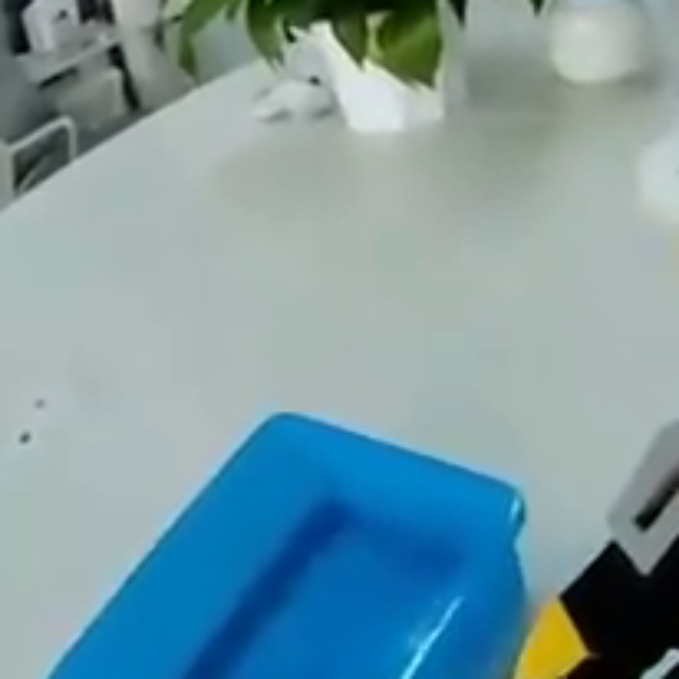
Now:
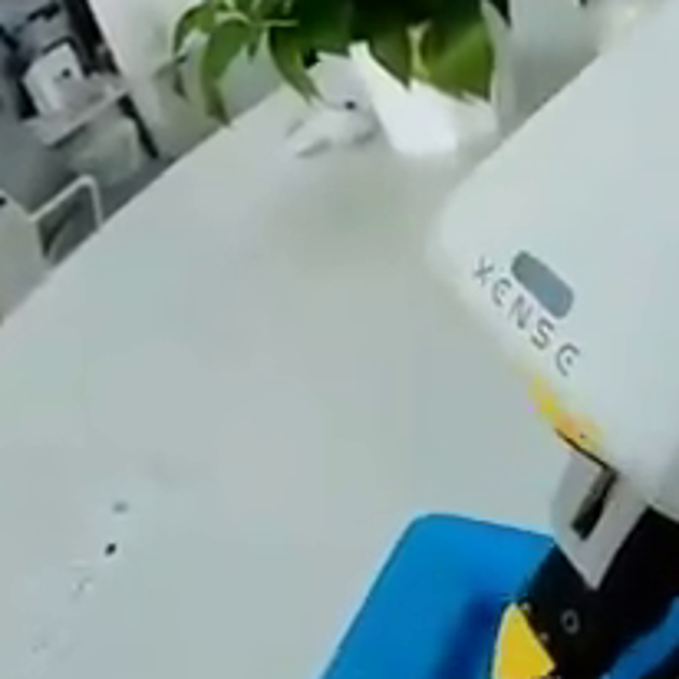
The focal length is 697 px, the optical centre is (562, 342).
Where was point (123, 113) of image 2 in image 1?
[112, 62]
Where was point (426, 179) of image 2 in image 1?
[373, 156]
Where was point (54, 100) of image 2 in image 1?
[48, 39]
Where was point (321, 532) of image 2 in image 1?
[207, 443]
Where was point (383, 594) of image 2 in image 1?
[235, 480]
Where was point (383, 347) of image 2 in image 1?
[295, 295]
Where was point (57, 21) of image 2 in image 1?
out of view
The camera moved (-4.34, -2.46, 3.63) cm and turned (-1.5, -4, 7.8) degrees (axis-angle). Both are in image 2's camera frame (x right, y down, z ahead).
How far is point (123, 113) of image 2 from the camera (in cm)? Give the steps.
Match in image 1: (112, 62)
Lens distortion: too large to triangulate
Estimated depth ≈ 228.3 cm
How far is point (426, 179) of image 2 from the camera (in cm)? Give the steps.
Match in image 1: (373, 156)
Lens distortion: too large to triangulate
Estimated depth ≈ 60.4 cm
